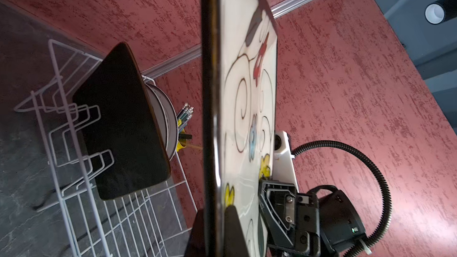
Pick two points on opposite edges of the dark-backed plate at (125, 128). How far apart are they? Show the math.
Real span ≈ 20.3 cm
Edge pixels: (99, 64), (138, 190)
Span in the image = √((138 − 99)² + (190 − 64)²) = 132 px
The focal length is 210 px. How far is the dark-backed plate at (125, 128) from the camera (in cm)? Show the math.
Distance from the camera = focal length × real span / span in the image = 210 × 20.3 / 132 = 32.3 cm
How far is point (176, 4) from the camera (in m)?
0.590
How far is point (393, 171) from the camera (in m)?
0.696
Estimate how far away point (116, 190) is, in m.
0.362
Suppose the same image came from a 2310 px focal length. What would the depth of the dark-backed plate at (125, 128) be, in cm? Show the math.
Distance from the camera = focal length × real span / span in the image = 2310 × 20.3 / 132 = 355.2 cm
